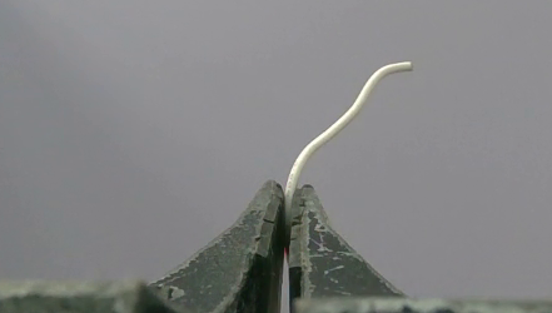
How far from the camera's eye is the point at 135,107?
1.811ft

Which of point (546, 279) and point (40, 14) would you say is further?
point (546, 279)

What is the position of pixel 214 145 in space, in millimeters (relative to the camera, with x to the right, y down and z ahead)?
(-62, -12, 562)

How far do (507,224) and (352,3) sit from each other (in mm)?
288

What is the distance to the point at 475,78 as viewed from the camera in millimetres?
554

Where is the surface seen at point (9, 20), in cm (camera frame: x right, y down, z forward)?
(-25.8, -13.2, 53.4)

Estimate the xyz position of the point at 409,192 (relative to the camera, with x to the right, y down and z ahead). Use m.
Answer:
(0.142, 0.037, 0.566)

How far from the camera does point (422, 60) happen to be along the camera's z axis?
548 millimetres

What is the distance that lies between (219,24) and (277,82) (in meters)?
0.081

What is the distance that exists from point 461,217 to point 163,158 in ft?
1.045

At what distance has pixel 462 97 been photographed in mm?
556

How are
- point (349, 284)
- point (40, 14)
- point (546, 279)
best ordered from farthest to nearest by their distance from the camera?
point (546, 279) > point (40, 14) > point (349, 284)

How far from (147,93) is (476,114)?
342 mm

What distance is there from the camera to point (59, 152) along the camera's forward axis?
0.554 metres

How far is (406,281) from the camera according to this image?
0.573 metres

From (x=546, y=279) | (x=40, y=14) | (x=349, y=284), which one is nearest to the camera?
(x=349, y=284)

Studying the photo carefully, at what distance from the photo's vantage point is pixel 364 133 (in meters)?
0.558

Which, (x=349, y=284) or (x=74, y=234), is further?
(x=74, y=234)

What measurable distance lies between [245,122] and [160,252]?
161mm

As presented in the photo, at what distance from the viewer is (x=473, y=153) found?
56.2 cm

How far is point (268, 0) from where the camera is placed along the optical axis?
1.761ft

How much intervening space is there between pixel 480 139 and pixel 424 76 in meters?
0.091
